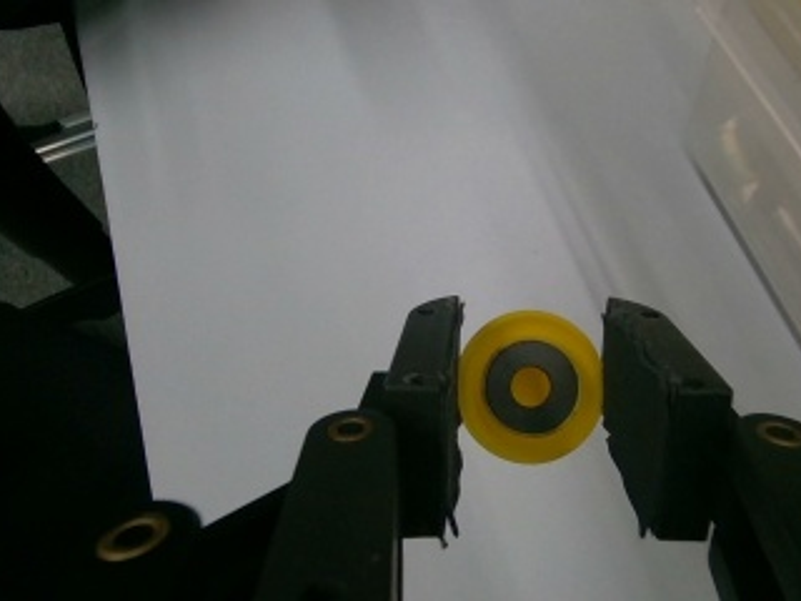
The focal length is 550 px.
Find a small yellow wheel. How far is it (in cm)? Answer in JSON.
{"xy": [531, 369], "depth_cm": 8.7}
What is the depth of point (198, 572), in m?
0.055
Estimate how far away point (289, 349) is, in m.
0.221
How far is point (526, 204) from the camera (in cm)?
23.2
